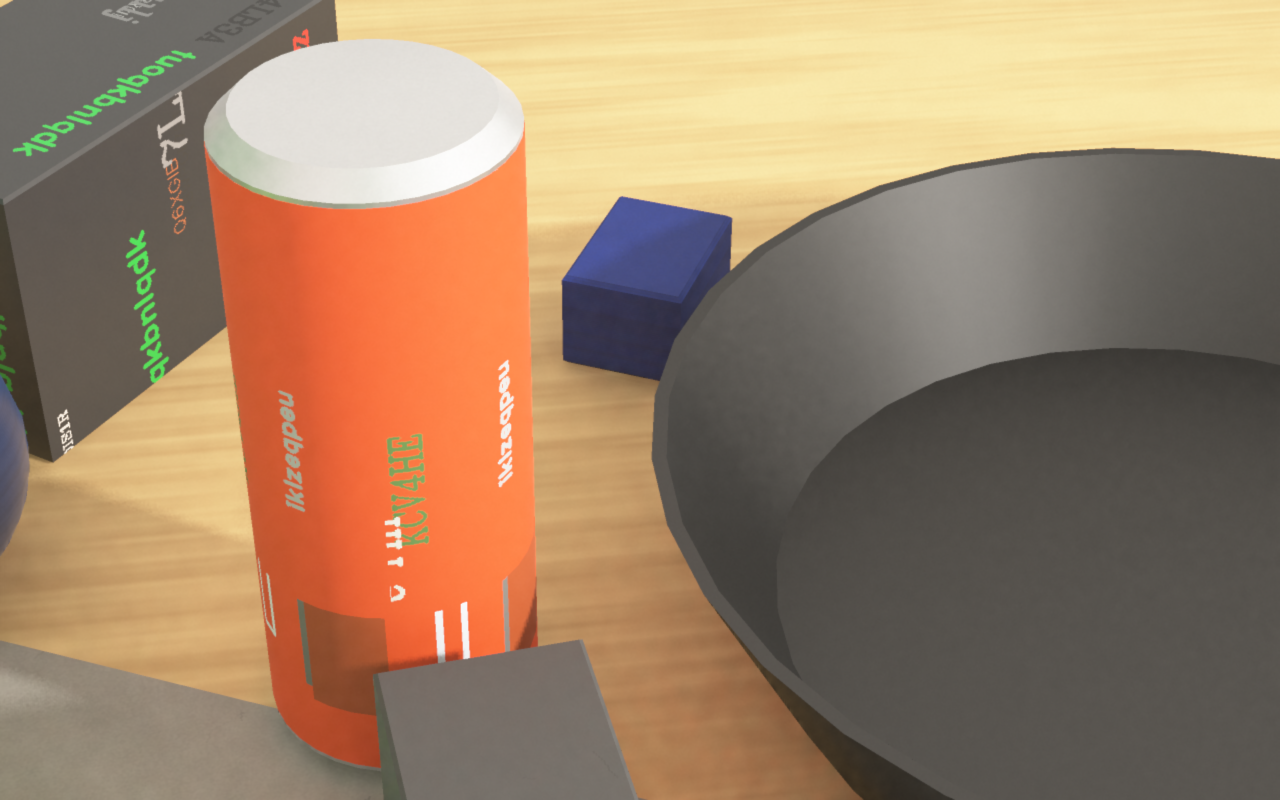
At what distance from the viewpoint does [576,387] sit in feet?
1.704

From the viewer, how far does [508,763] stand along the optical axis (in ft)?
1.166

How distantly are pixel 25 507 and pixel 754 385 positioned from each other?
166 millimetres

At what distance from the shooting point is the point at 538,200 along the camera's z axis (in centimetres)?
59.0

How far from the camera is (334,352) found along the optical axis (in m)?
0.352

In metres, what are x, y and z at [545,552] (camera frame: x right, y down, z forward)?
(-0.021, 0.033, 0.469)

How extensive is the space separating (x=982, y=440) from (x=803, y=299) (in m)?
0.053

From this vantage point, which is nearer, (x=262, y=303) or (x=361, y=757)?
(x=262, y=303)

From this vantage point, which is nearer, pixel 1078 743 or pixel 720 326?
pixel 1078 743

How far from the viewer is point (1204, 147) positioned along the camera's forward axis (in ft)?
2.028

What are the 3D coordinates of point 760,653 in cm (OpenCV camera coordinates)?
(2.1, 4.5, 37.7)

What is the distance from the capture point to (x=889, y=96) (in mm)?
641

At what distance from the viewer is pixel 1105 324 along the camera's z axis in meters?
0.526

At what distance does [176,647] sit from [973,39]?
346mm

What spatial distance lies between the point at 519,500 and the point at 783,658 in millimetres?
68

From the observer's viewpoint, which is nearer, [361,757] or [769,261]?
[361,757]

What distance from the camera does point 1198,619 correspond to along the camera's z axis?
446 millimetres

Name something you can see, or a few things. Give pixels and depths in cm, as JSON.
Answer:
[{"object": "block", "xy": [641, 284], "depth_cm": 51.0}]
